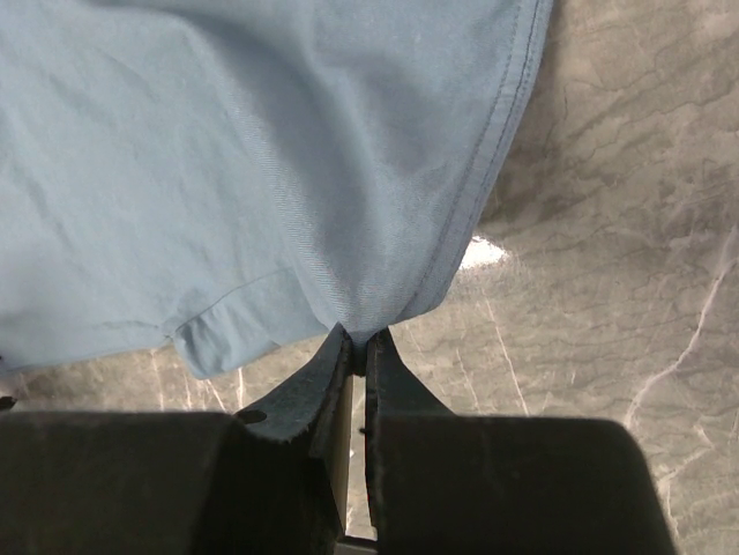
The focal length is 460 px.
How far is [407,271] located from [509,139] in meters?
0.062

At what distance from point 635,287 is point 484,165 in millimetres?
75

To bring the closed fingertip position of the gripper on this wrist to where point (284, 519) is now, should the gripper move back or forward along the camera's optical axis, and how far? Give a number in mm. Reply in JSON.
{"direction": "back", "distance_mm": 98}

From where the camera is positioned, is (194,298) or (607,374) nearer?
(607,374)

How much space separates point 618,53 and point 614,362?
118 millimetres

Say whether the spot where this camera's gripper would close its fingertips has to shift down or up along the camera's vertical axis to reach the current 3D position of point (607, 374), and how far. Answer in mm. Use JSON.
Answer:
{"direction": "down", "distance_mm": 23}

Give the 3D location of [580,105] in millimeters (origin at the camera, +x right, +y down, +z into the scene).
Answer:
(71, -60, 159)

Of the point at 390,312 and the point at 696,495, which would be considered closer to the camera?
the point at 390,312

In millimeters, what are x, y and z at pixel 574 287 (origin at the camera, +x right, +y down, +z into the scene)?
(80, 5, 184)

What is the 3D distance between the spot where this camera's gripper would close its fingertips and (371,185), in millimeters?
69

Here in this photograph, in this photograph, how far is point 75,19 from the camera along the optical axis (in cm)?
24.0

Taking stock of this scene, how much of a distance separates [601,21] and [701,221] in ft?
0.251

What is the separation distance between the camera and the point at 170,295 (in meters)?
0.297

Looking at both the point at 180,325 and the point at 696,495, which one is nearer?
the point at 696,495

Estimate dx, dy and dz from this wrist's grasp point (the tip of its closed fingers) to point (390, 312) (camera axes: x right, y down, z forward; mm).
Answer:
(9, -6, 6)

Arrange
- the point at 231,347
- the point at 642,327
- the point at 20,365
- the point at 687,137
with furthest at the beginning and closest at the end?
the point at 20,365
the point at 231,347
the point at 642,327
the point at 687,137

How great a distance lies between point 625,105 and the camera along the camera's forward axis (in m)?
0.154

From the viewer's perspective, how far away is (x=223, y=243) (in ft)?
0.865

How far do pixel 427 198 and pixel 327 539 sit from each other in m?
0.127

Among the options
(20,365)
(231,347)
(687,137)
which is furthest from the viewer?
(20,365)

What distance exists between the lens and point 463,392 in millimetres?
226

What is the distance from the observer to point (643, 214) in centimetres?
16.3

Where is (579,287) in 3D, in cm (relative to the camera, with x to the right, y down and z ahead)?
(8.1, 0.5, 18.3)

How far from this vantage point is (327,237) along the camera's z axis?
180 mm

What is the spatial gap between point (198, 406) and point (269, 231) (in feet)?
0.529

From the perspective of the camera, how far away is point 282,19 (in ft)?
0.642

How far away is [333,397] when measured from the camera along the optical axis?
0.087 m
